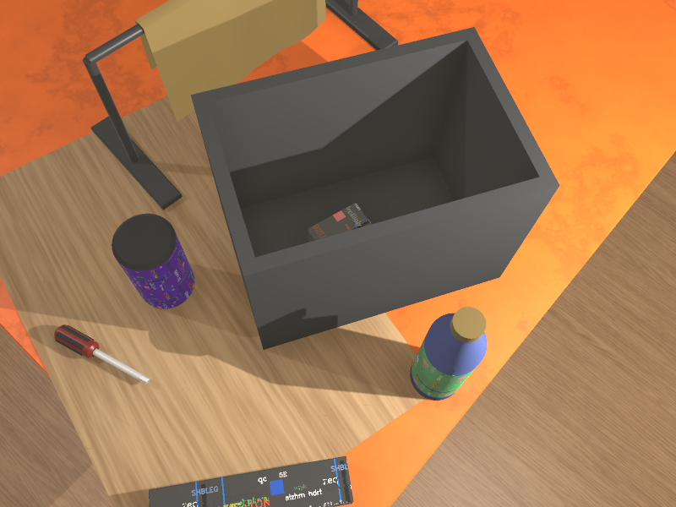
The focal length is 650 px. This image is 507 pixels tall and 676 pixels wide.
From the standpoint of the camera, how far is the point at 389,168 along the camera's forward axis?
0.86m

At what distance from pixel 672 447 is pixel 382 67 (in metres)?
1.34

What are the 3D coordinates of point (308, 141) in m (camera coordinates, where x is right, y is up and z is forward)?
(-0.033, 0.127, 0.745)

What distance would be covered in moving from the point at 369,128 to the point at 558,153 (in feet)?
0.94

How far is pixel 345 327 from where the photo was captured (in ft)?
2.53

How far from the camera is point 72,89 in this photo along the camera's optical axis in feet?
2.97

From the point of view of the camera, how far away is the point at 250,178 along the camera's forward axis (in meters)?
0.78

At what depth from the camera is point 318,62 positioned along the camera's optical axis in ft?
3.07

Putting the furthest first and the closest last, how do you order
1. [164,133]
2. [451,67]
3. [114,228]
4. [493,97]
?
[164,133], [114,228], [451,67], [493,97]

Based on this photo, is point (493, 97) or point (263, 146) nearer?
point (493, 97)

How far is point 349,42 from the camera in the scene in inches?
37.55

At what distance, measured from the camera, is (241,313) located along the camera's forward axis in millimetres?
773

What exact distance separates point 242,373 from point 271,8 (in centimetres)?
44.5

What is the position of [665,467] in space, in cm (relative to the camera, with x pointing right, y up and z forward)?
(77.2, -50.5, 154.1)

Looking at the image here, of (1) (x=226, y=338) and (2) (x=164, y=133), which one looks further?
(2) (x=164, y=133)

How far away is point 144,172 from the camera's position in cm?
83.7

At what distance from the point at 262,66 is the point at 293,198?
224 millimetres
